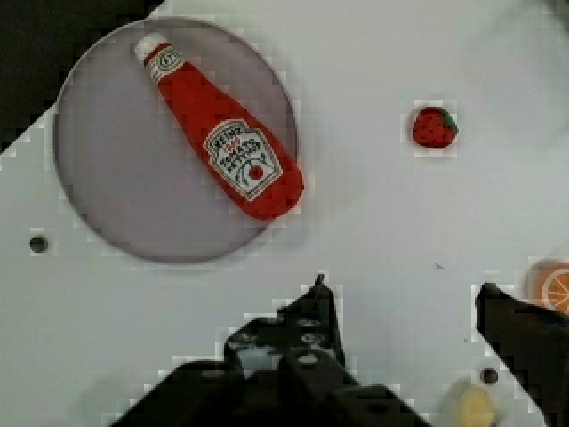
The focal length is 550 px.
How far away does the strawberry sit from the point where this was shot? Answer NOT_FOUND if you can't see it.
~552 mm
Can the camera see the table right now? Reply YES or NO.
YES
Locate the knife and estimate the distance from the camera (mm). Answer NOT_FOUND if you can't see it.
NOT_FOUND
Please tell me the depth of the spot at pixel x=502, y=399 as seen from the camera.
~552 mm
Any ketchup in view? Reply YES or NO.
YES
Depth reading at the orange slice? Answer NOT_FOUND if you can't see it.
~553 mm
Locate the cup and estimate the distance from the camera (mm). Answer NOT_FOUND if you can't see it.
NOT_FOUND
